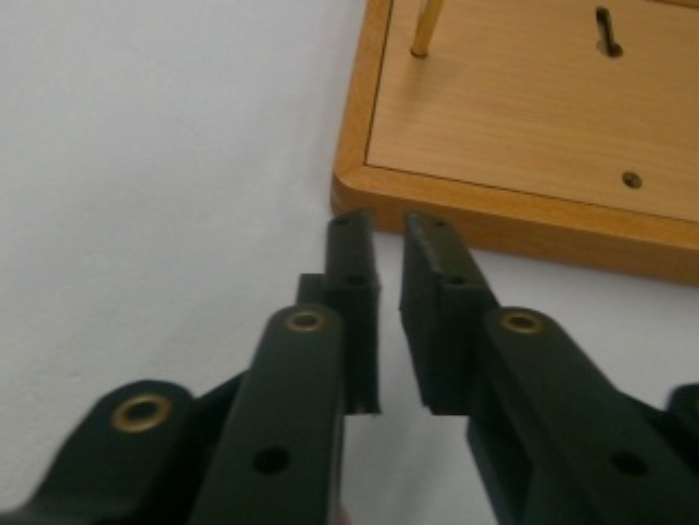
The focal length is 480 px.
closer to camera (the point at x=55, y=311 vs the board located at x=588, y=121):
point at x=55, y=311
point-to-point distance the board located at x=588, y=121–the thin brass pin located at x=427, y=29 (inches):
2.3
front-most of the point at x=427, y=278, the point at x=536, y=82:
point at x=427, y=278
